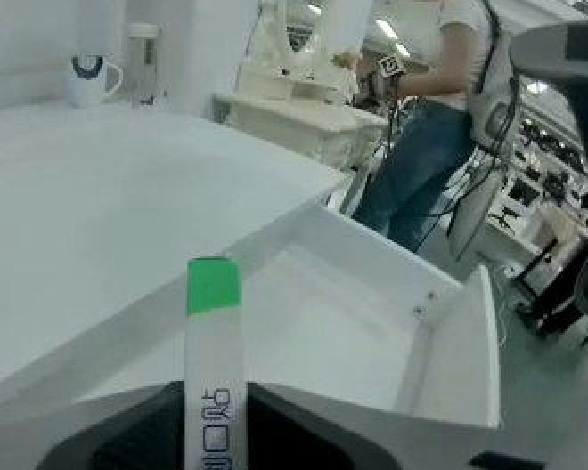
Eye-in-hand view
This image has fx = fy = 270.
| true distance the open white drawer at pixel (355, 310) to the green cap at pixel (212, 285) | 31 cm |
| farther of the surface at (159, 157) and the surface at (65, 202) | the surface at (159, 157) |
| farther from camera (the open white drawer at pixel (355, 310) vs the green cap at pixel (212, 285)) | the open white drawer |
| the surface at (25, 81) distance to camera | 35 cm |
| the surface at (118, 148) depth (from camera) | 29 cm |
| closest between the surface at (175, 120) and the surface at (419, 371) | the surface at (419, 371) |
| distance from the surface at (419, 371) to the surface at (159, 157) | 43 cm |
